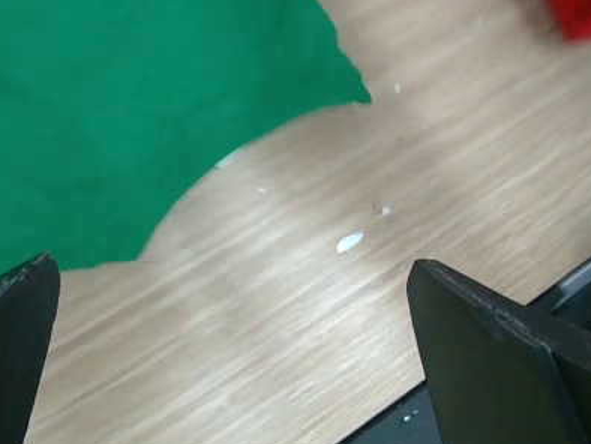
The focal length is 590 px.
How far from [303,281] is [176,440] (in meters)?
0.113

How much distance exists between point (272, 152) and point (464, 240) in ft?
0.449

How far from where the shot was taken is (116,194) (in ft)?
1.060

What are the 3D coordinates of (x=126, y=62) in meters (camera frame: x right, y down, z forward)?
(-0.098, -0.093, 0.334)

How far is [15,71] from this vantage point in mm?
314

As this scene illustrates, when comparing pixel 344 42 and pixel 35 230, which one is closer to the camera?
pixel 35 230

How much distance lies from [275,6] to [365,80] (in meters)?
0.074

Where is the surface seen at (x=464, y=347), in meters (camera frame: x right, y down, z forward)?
(0.034, 0.025, 0.121)

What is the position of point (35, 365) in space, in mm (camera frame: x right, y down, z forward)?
(-59, 33, 131)

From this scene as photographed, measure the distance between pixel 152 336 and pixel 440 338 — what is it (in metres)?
0.220

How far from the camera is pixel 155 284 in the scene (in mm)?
325

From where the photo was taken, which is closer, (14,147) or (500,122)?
(14,147)

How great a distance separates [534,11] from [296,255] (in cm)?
25.2

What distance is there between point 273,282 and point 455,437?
0.223m

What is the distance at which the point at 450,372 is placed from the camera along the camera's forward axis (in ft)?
0.424

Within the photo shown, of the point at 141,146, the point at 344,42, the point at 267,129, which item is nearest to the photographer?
the point at 141,146

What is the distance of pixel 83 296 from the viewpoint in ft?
1.027

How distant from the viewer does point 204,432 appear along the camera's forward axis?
12.76 inches

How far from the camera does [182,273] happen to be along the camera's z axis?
1.085 ft

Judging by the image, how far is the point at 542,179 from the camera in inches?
16.13

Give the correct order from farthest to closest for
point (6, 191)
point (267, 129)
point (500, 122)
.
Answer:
point (500, 122) > point (267, 129) > point (6, 191)

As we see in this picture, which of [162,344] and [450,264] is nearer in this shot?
[162,344]

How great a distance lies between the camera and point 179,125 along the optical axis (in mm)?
339
